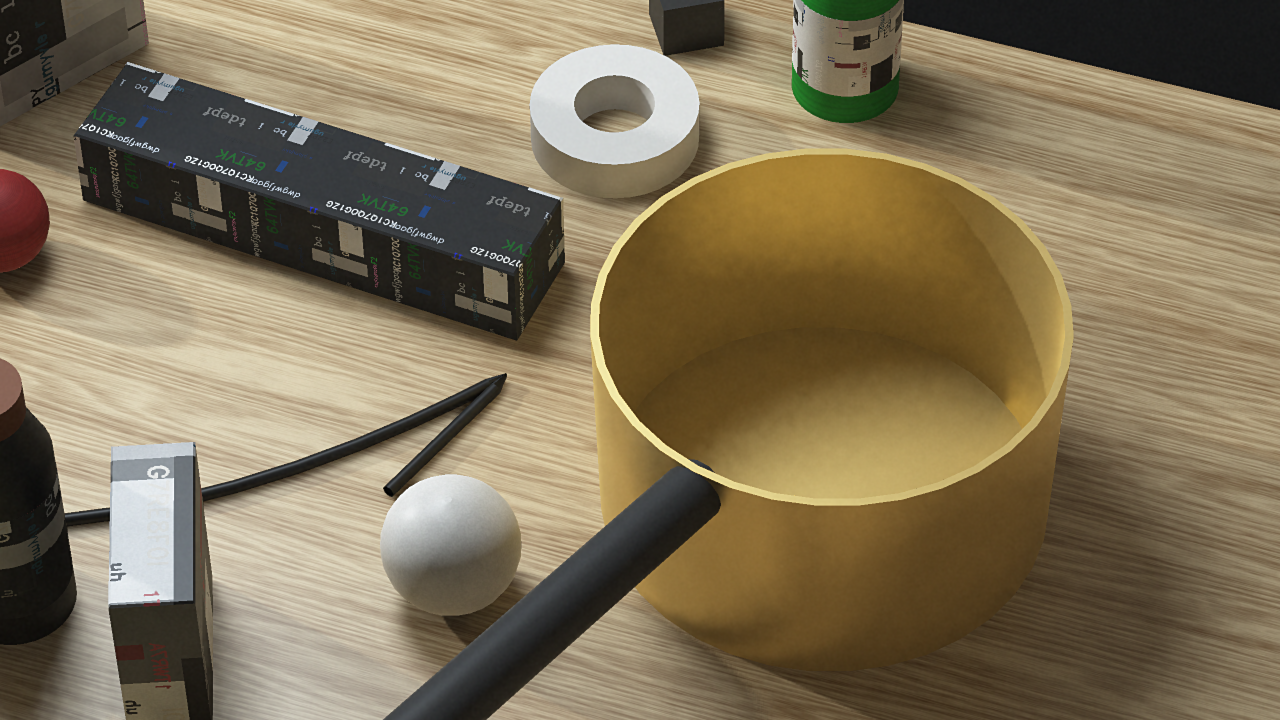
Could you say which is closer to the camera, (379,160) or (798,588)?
(798,588)

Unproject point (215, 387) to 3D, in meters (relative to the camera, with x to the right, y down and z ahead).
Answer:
(-0.160, 0.010, 1.613)

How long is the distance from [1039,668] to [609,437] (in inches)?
6.86

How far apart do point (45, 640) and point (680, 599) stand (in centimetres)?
22.8

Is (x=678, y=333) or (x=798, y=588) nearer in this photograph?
(x=798, y=588)

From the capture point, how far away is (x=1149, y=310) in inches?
64.41

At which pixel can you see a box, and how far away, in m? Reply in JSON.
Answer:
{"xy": [160, 583], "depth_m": 1.451}

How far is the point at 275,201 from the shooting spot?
1627 millimetres

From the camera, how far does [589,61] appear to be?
170.1 cm

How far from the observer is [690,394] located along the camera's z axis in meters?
1.604

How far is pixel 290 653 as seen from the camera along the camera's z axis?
152.8 cm

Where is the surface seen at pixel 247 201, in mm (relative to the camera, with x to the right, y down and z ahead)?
(-150, -61, 1634)

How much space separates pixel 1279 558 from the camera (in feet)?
5.100

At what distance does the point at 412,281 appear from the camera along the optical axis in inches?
64.06

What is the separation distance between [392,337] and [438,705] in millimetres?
296

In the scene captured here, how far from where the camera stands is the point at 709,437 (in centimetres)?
158.9

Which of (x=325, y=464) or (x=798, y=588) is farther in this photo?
(x=325, y=464)

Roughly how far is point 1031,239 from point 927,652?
0.152m
